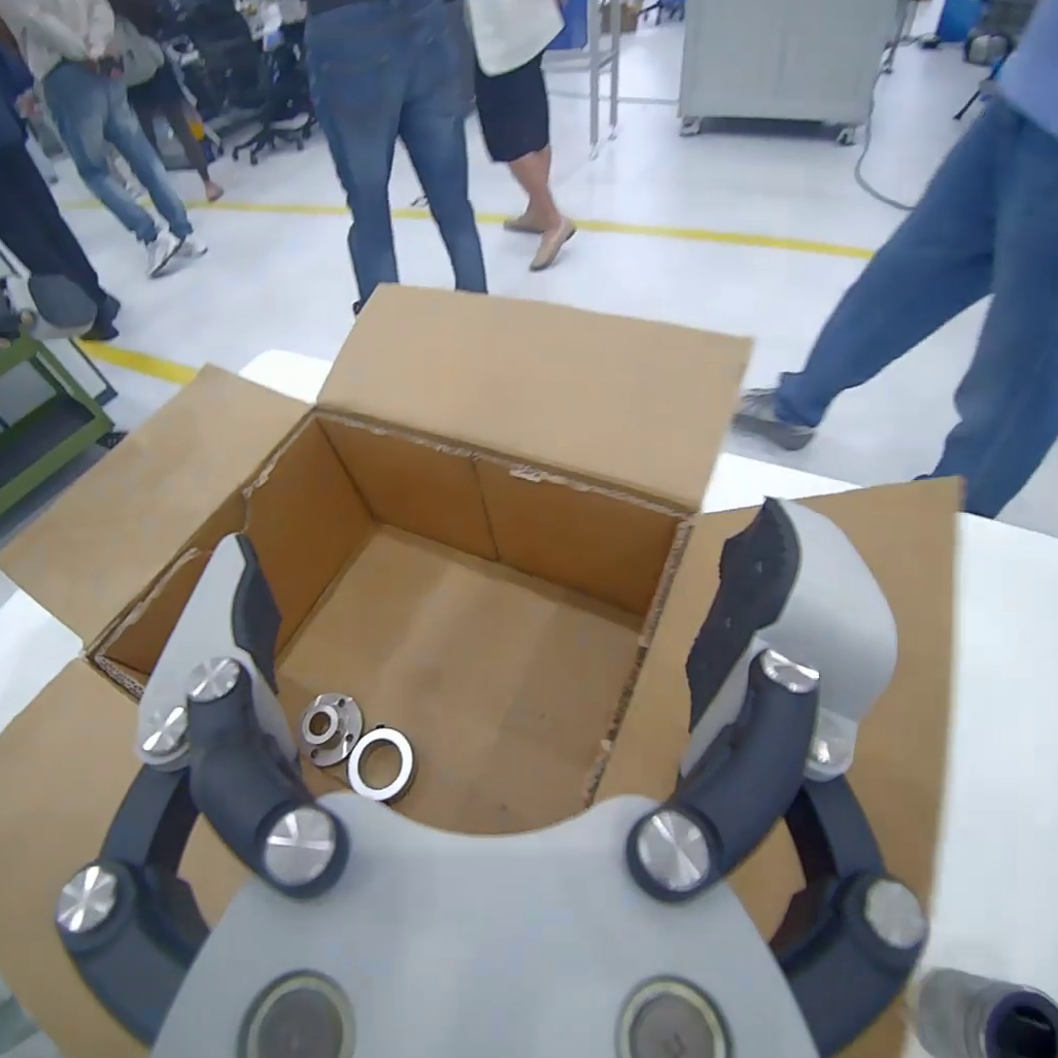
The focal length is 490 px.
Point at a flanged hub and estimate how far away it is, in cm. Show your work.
Location: (330, 723)
Edge pixels: (332, 693), (332, 766)
Size in pixels = 766 - 693 = 73 px
Physical size ≈ 5.5 cm
Depth = focal length × physical size / size in pixels = 490 × 5.5 / 73 = 36.9 cm
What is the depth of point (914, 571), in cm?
18.1
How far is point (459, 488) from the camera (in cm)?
38.9
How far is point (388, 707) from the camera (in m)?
0.402
